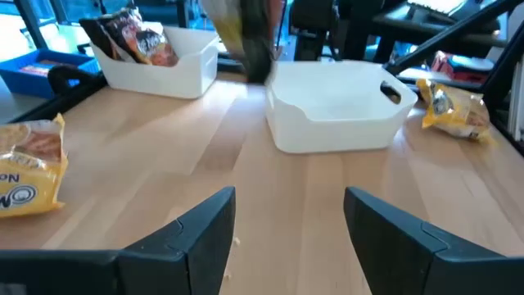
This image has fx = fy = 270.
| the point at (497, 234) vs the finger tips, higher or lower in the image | lower |
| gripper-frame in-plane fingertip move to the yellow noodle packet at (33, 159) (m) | 0.251 left, 0.047 down |
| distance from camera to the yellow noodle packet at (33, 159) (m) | 0.274 |
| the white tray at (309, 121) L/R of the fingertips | right |
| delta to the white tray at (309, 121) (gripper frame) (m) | 0.046 right, 0.025 down, 0.229 forward |
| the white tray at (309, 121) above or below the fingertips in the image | above |
